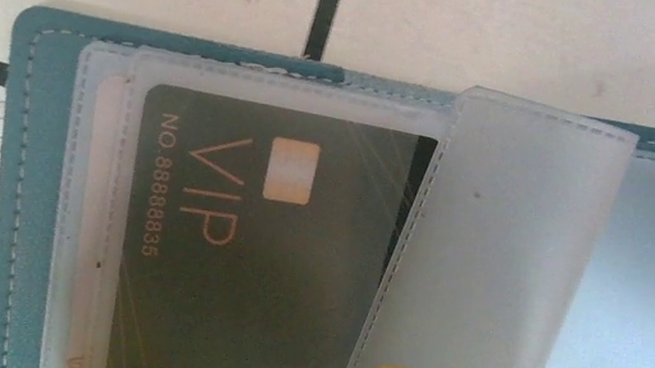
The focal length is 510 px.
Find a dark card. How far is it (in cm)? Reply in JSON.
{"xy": [263, 216], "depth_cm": 9.1}
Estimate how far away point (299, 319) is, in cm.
9.7
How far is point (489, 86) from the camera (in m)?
0.105
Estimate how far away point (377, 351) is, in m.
0.098
